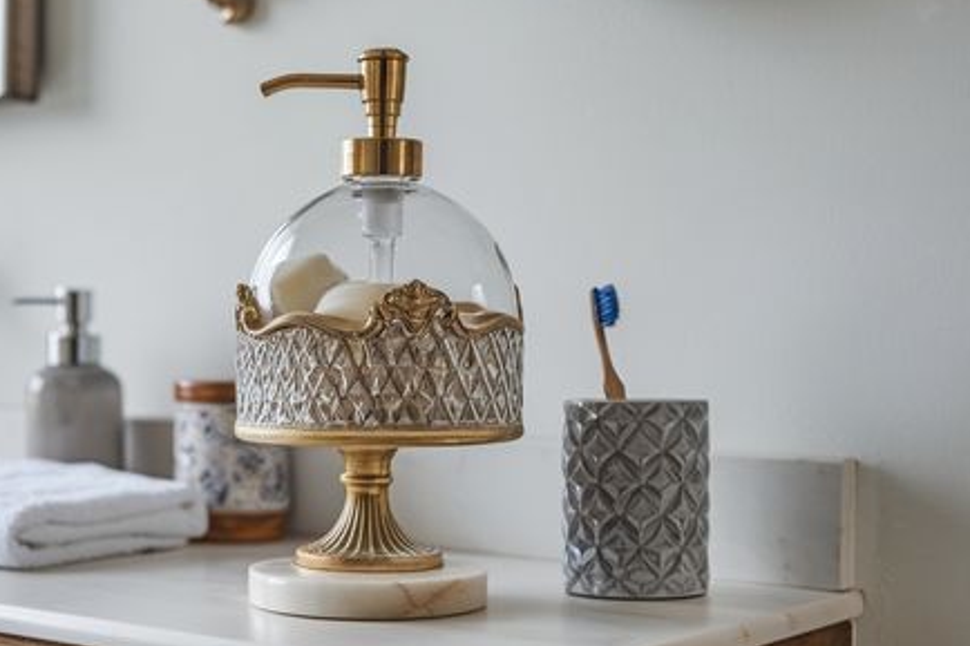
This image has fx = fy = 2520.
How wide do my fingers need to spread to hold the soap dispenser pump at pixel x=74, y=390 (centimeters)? around 6.6 cm
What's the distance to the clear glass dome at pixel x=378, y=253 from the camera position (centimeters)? around 143.9 cm
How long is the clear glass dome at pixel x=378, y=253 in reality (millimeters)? around 135 mm
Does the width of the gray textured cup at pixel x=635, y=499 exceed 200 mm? no
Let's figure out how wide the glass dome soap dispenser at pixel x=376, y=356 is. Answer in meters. around 0.156 m
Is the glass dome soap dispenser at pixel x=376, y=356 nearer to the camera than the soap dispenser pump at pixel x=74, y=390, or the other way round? the glass dome soap dispenser
